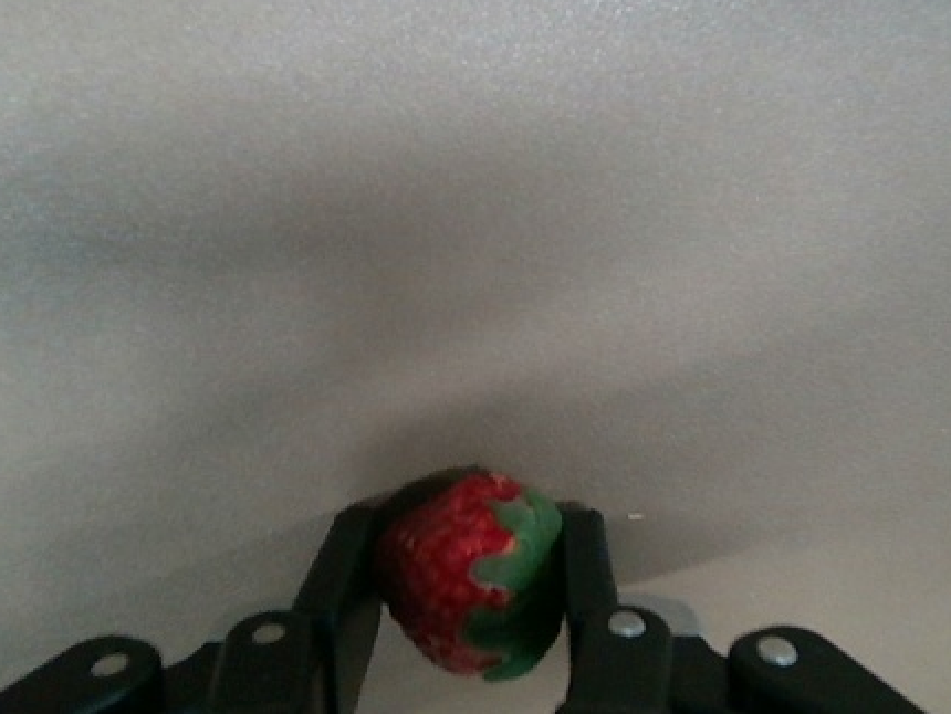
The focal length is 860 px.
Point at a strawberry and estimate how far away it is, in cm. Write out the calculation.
Position in the image: (463, 555)
Edge pixels: (467, 469), (467, 673)
Size in pixels = 673 - 469 = 204 px
True size ≈ 3.2 cm
Distance = focal length · true size / size in pixels = 860 · 3.2 / 204 = 13.5 cm
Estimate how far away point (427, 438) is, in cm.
15.3
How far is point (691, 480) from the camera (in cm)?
15.8
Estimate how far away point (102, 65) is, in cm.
13.5
